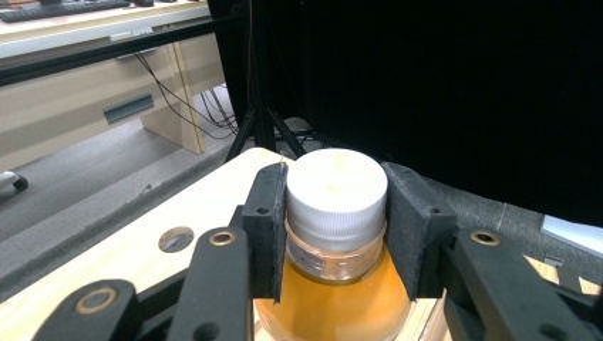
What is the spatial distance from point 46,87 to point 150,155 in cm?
67.5

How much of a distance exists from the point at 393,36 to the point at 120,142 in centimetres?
164.3

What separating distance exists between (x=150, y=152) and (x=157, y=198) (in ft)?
1.429

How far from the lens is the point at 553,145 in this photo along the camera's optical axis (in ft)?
3.348

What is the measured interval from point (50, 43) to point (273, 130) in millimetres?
935

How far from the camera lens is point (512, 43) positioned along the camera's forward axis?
0.949 meters

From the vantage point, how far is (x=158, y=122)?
73.00 inches

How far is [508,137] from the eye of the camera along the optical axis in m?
1.089

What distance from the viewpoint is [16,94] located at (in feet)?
3.421

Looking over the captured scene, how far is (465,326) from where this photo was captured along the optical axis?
60mm

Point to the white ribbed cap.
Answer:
(336,192)

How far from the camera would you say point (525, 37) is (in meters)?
0.924

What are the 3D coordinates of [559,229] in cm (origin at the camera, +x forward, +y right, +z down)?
(120.6, 101.5, 23.2)

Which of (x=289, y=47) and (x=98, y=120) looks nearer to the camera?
(x=98, y=120)

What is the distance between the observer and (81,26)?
110.9 centimetres

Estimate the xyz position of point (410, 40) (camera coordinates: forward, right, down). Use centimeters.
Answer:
(112.4, 39.6, -47.7)

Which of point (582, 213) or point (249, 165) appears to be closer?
point (249, 165)

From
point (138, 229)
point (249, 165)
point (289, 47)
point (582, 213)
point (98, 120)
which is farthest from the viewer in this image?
point (289, 47)
